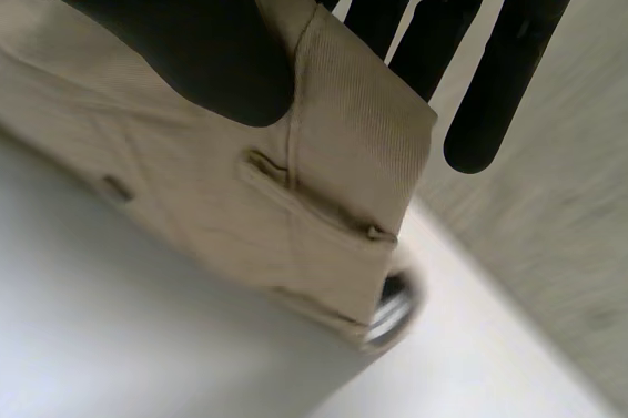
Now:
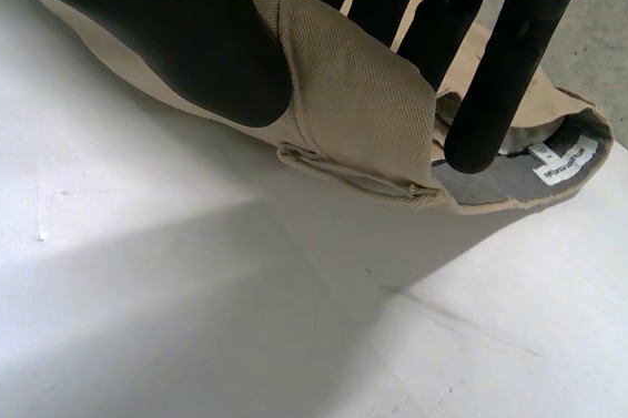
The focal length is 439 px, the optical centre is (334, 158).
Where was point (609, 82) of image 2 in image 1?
[554, 298]
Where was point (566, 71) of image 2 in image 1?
[512, 278]
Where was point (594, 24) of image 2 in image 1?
[538, 236]
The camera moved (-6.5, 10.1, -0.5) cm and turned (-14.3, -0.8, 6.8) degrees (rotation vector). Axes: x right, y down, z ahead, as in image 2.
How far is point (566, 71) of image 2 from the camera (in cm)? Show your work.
Match in image 1: (512, 278)
Lens distortion: small
Without the rotation = (512, 278) rotated by (14.3, 0.8, -6.8) degrees = (520, 145)
Disparity in y = 145 - 71 = 74 px
Pixels from centre = 145 - 158 = -13 px
Depth = (focal length · move down - pixels from centre · move ahead) / disparity = (439 · 10.1 - (-13) · (-0.5)) / 74 = (4433.9 - 6.5) / 74 = 4427.4 / 74 = 59.8 cm
